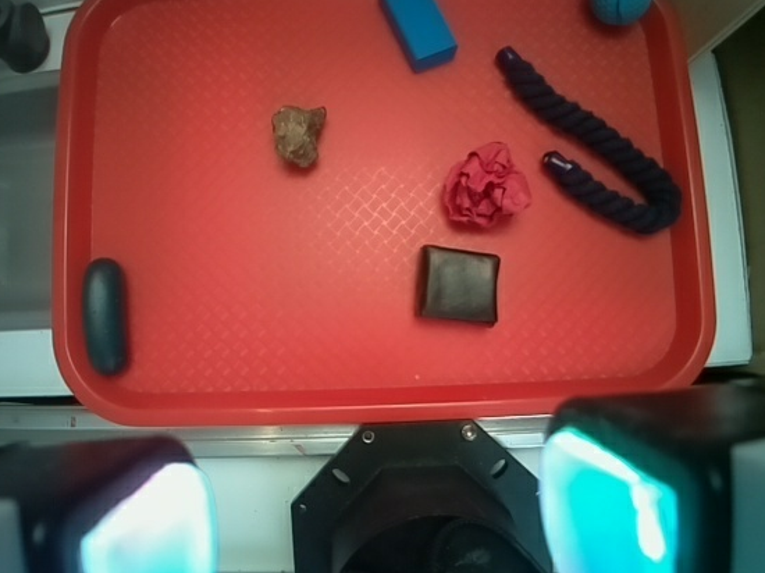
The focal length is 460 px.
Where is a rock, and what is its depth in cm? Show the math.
Pixel: (299, 134)
Endpoints: (296, 167), (299, 107)
Apparent size = √((299 - 296)² + (167 - 107)²) = 60 px
True size ≈ 3.4 cm
Distance = focal length · true size / apparent size = 460 · 3.4 / 60 = 26.1 cm
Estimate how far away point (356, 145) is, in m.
0.290
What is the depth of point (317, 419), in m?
0.266
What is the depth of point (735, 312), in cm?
29.9
